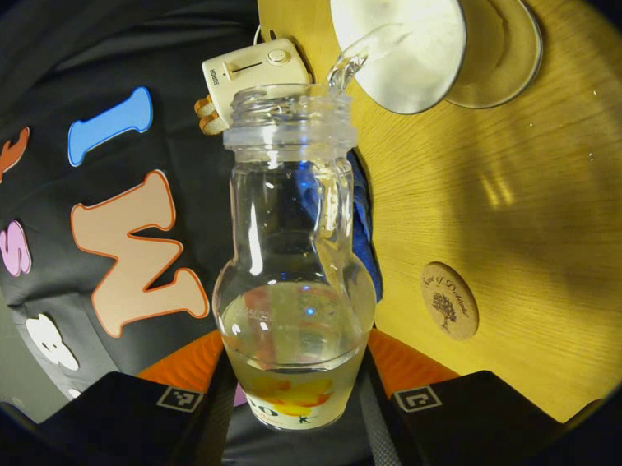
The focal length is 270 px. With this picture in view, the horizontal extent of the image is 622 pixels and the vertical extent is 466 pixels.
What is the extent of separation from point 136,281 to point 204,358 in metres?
0.471

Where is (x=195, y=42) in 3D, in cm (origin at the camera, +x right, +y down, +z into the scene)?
(-25.9, -49.2, 40.4)

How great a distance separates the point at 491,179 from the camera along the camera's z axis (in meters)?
0.137

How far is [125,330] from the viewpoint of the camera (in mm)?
445

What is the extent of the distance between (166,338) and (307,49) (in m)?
0.671

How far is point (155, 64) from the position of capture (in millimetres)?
408

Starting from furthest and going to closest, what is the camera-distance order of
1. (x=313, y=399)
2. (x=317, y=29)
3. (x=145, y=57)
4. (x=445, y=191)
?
1. (x=145, y=57)
2. (x=317, y=29)
3. (x=445, y=191)
4. (x=313, y=399)

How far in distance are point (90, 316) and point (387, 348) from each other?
659 mm

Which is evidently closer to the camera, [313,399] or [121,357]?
[313,399]

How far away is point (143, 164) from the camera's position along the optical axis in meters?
0.452

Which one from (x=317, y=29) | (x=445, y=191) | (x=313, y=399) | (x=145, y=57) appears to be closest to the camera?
(x=313, y=399)

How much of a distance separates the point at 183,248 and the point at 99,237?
8.15 inches

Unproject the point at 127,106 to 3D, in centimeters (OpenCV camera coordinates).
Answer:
(-42.1, -32.8, 43.1)

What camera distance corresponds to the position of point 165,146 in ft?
1.500

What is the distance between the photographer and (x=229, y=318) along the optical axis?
0.261ft

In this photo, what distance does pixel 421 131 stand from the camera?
0.601 ft

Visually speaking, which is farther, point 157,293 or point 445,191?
point 157,293

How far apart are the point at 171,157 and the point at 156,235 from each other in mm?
182

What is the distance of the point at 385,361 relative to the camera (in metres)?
0.095

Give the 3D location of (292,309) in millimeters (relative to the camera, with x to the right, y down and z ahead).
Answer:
(-5, 26, 75)

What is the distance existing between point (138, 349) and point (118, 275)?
0.675 ft

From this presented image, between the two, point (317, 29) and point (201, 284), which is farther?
point (201, 284)

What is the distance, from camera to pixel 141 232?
0.444 m
